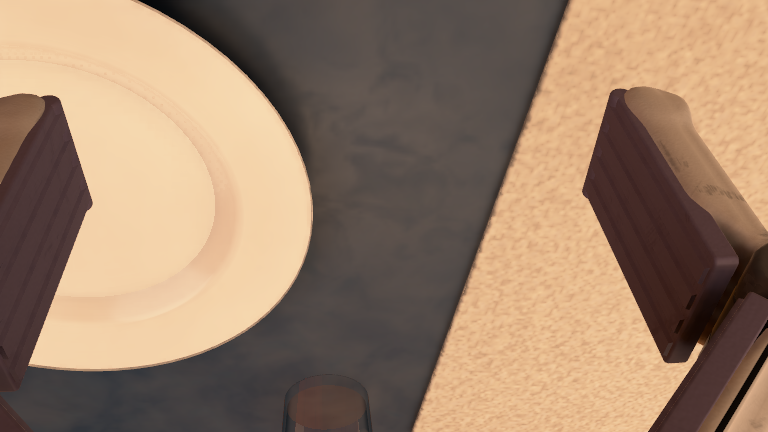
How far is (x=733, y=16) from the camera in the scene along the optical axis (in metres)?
0.330

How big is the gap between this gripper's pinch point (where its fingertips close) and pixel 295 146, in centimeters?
21.0

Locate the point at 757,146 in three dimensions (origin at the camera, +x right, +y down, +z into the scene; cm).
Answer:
(19.9, -3.7, 38.3)

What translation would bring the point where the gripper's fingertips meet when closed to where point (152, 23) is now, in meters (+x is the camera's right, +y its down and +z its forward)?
(-0.088, -0.066, 0.161)

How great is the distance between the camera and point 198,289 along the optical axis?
0.412 meters

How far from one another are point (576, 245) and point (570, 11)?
0.152 m

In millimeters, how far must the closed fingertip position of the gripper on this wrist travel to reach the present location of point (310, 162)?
242

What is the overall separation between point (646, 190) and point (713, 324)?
2.3 centimetres

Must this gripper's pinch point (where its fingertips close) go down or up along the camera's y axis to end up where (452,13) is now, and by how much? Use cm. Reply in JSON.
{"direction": "up", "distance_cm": 7.8}

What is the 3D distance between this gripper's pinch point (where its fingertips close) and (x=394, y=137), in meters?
0.235

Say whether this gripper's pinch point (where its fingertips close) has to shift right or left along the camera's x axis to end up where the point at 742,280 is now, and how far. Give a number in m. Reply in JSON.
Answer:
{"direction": "right", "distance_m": 0.058}

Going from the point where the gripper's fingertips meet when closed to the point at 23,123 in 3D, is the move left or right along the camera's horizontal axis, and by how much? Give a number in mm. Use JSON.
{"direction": "left", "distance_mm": 50}

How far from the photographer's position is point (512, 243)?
0.419 meters

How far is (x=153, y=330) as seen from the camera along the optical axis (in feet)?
1.410

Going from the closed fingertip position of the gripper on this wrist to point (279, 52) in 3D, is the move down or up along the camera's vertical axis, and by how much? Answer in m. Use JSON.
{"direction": "up", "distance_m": 0.062}

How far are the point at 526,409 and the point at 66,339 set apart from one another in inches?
12.75

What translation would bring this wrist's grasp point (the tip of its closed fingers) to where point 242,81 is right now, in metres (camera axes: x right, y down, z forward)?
(-0.055, -0.046, 0.182)

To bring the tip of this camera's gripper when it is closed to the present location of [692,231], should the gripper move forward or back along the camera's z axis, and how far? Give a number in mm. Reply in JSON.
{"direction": "back", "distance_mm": 31}

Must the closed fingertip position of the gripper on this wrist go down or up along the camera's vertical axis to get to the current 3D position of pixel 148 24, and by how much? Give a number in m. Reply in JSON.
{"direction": "up", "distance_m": 0.065}

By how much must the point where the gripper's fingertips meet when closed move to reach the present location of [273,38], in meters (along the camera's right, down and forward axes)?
(-0.042, -0.067, 0.191)
